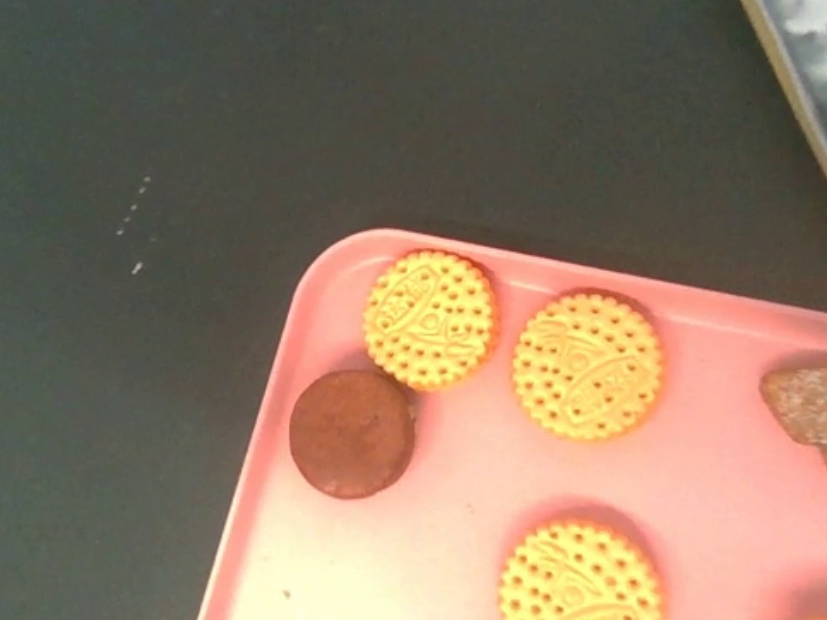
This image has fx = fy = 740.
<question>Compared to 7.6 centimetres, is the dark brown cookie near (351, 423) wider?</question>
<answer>nope</answer>
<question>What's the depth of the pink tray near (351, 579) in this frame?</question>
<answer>about 25.6 centimetres</answer>
